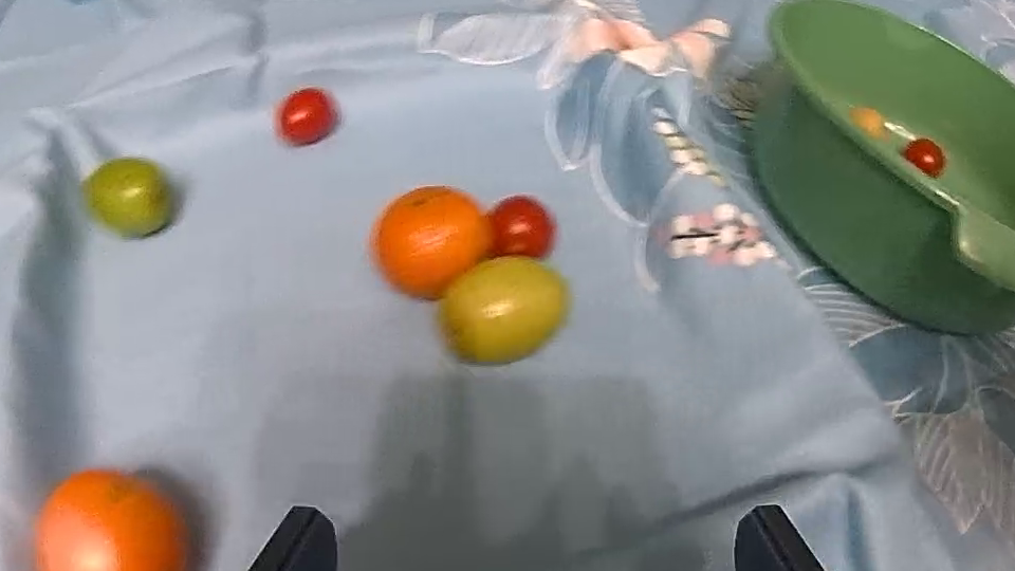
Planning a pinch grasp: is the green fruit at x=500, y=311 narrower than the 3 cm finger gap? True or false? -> False
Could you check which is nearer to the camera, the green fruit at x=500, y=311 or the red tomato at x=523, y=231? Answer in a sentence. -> In the depth comparison of the green fruit at x=500, y=311 and the red tomato at x=523, y=231, the closer one is the green fruit.
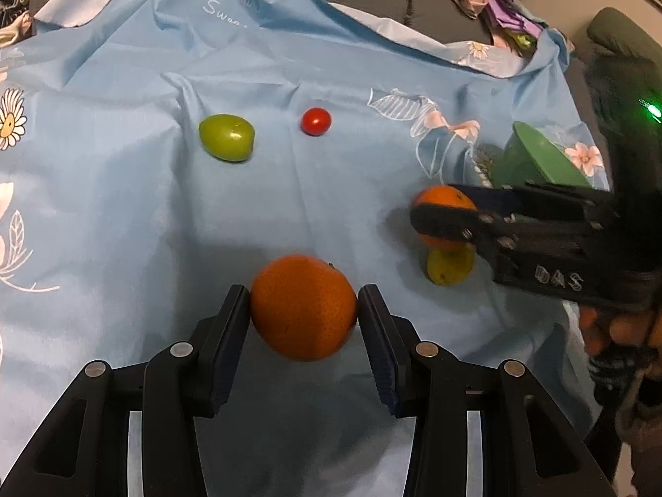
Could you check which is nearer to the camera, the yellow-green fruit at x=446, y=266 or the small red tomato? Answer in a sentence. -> In the depth comparison of the yellow-green fruit at x=446, y=266 and the small red tomato, the closer one is the yellow-green fruit.
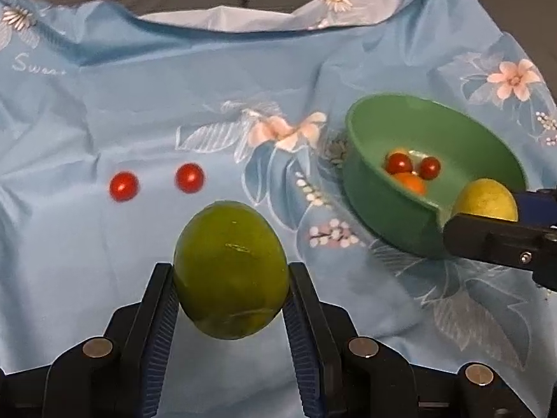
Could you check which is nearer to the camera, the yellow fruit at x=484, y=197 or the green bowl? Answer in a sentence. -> In the depth comparison of the yellow fruit at x=484, y=197 and the green bowl, the closer one is the yellow fruit.
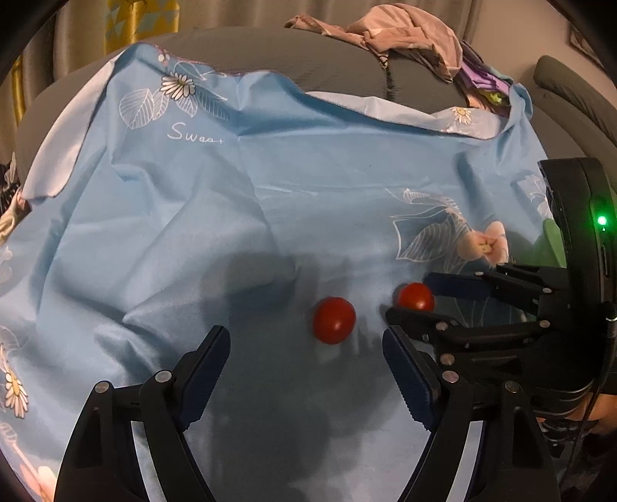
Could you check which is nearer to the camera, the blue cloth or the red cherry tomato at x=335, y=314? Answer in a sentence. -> In the depth comparison of the blue cloth and the red cherry tomato at x=335, y=314, the closer one is the red cherry tomato.
